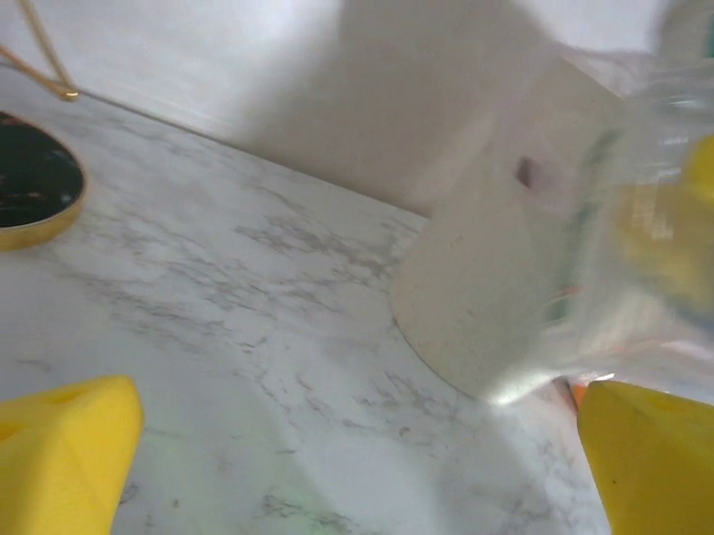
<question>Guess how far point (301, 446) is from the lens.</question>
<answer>roughly 322 mm</answer>
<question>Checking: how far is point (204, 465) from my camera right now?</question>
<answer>roughly 275 mm</answer>
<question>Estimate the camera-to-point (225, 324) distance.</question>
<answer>roughly 363 mm</answer>
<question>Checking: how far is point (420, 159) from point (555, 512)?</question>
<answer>roughly 497 mm</answer>
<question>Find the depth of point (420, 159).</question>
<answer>roughly 691 mm</answer>
